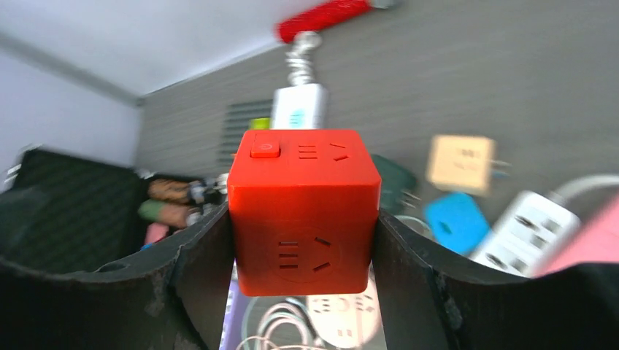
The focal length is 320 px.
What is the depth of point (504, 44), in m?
0.400
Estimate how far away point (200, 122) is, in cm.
69.0
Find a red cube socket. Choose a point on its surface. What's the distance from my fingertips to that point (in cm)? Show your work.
Where the fingertips would meet: pixel (304, 211), depth ≈ 14.9 cm
Red cube socket: pixel (303, 211), depth ≈ 12.1 cm
Forward = object depth - fingertip depth = 12.1 - 14.9 = -2.8 cm
Right of the fingertips ≈ 0.0 cm
Down from the fingertips ≈ -0.3 cm
Straight-line distance = √(forward² + right² + down²) = √((-2.8)² + 0.0² + (-0.3)²) = 2.8 cm
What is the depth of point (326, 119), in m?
0.517
